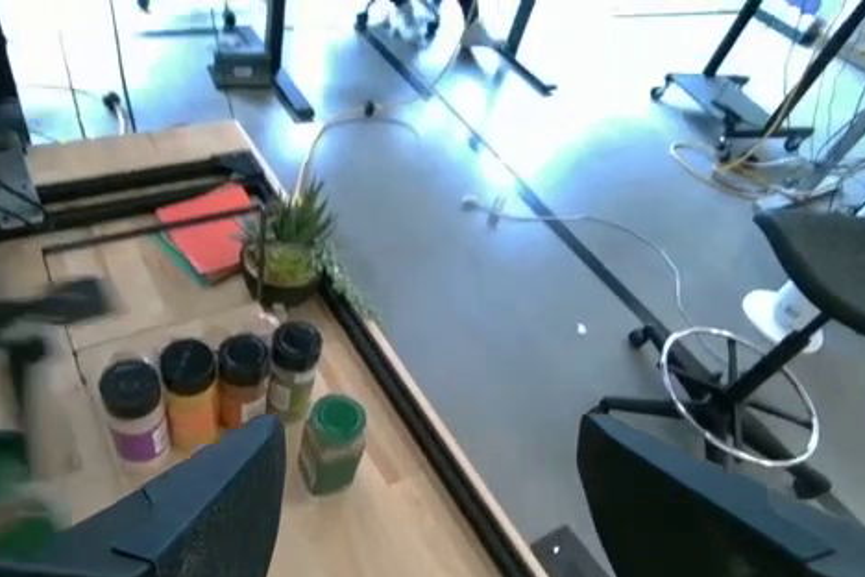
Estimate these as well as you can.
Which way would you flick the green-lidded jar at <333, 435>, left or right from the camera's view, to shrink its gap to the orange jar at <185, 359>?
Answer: Left
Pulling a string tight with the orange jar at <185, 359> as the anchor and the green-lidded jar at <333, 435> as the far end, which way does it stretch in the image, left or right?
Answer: Right
